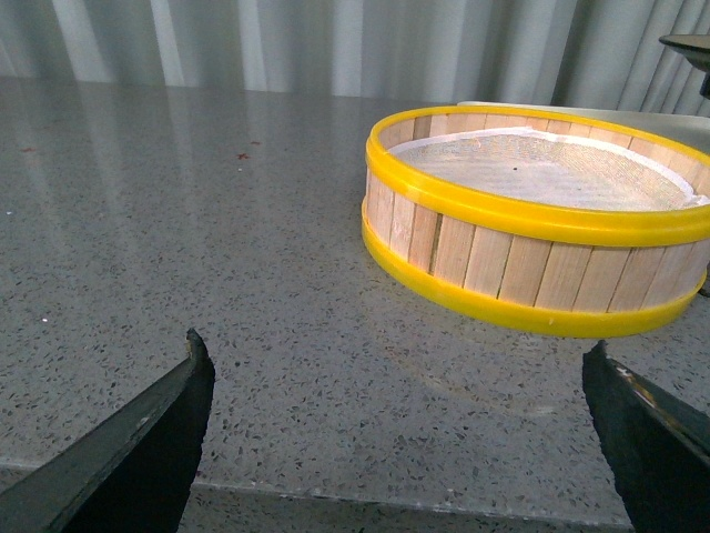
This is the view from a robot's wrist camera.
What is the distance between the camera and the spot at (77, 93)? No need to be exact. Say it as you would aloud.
Seven hundred eleven millimetres.
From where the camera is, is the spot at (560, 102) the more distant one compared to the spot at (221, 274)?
Yes.
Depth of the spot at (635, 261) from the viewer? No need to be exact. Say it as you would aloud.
Two hundred two millimetres.
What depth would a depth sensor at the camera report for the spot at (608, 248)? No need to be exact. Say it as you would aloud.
One hundred ninety-seven millimetres.
